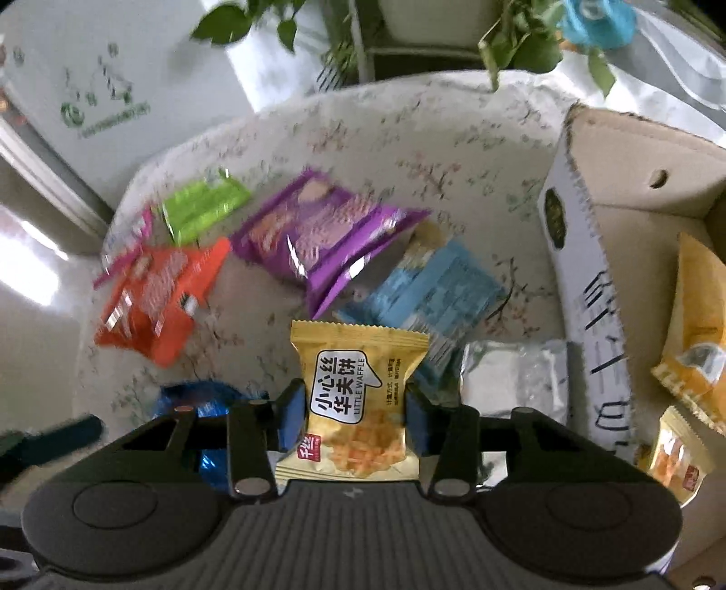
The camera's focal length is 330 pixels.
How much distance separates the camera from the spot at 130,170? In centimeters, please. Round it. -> 46
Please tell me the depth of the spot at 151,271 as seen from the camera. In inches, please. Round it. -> 8
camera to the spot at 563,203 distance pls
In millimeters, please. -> 157
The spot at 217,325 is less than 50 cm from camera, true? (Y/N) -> Y
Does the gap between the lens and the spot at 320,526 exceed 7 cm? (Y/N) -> N
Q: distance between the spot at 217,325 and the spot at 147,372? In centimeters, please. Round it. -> 7
